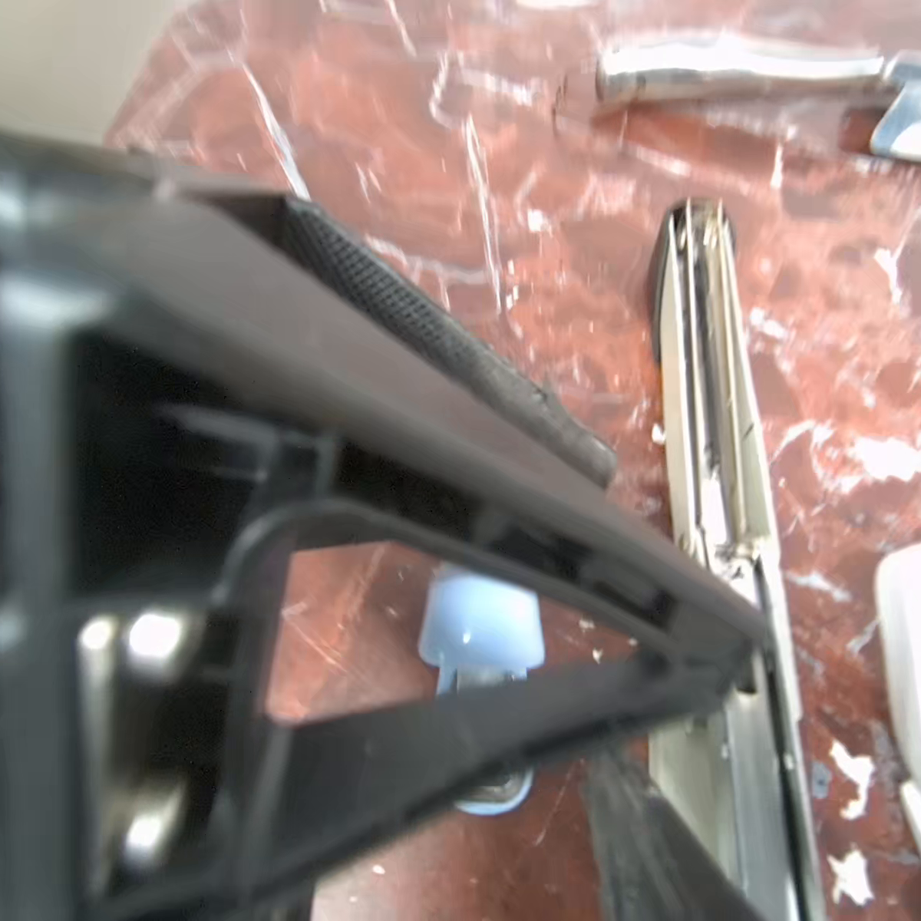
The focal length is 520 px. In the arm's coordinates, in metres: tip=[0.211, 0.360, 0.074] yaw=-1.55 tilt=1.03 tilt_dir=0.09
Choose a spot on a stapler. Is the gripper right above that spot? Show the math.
Stapler: at (713, 447)
Spot straight below the gripper: (444, 761)
Offset right in the image ~ 0.082 m
Offset up in the image ~ 0.085 m
Image right, in the arm's axes = (cos(yaw), sin(yaw)) = (cos(-1.55), sin(-1.55)) = (0.021, -1.000)
Image up, in the arm's axes = (-sin(yaw), cos(yaw)) = (1.000, 0.021)
Move = offset right * image right + offset up * image up = 0.082 * (0.021, -1.000) + 0.085 * (1.000, 0.021) = (0.087, -0.080) m
Target = tip + move = (0.211, 0.360) + (0.087, -0.080) = (0.298, 0.280) m
Length of the move = sqrt(0.087**2 + (-0.080)**2) = 0.118 m
Lined up (within 0.02 m)? 0.118 >= 0.02, so no
